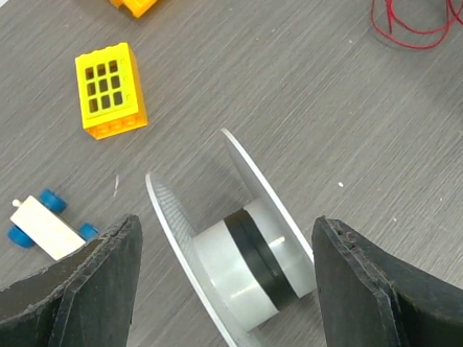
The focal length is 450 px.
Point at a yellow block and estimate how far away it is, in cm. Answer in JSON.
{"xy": [111, 96], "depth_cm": 49.6}
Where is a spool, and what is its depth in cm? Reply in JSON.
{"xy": [247, 260], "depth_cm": 31.0}
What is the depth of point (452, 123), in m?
0.464
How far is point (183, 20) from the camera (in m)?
0.561
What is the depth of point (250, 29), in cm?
54.1
